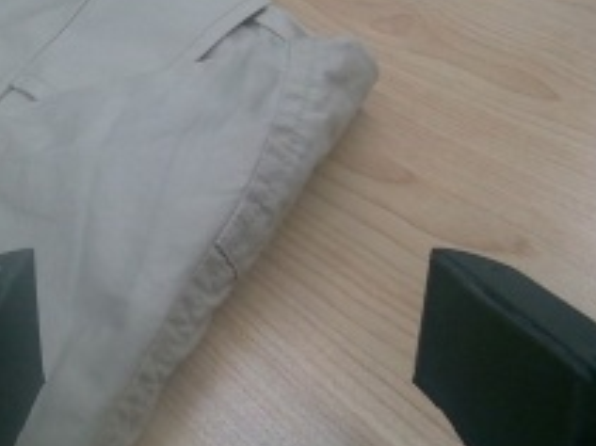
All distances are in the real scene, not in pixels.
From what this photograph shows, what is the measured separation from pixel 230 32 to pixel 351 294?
98 millimetres

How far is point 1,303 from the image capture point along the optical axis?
7.3 cm

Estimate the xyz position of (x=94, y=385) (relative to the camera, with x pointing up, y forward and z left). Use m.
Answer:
(-0.029, 0.103, 0.036)

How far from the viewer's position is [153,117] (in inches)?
5.61

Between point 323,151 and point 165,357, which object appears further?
point 323,151

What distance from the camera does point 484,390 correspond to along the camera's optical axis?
0.086 m

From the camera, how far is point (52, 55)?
19.0cm

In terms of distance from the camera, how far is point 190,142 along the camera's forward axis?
133 mm

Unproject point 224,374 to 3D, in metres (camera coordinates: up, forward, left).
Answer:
(-0.034, 0.136, 0.017)

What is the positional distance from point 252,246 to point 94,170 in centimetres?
3.8

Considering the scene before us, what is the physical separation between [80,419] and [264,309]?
0.188ft

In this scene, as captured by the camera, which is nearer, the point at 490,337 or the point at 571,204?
the point at 490,337

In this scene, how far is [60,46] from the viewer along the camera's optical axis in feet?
0.630

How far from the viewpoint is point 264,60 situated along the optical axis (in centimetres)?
15.1

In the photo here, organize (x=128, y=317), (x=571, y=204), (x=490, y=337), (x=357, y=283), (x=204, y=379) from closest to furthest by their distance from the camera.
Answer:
(x=490, y=337), (x=128, y=317), (x=204, y=379), (x=357, y=283), (x=571, y=204)

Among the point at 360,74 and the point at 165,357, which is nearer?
the point at 165,357

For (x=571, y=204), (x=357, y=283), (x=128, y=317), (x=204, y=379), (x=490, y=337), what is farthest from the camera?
(x=571, y=204)

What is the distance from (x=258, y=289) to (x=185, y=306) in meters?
0.036

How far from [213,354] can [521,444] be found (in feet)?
0.246

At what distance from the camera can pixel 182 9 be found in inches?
7.85

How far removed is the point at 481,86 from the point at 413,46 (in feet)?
0.089

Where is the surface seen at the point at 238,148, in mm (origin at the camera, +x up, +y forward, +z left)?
(16, 133, 13)

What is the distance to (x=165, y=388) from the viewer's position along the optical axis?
0.432 feet
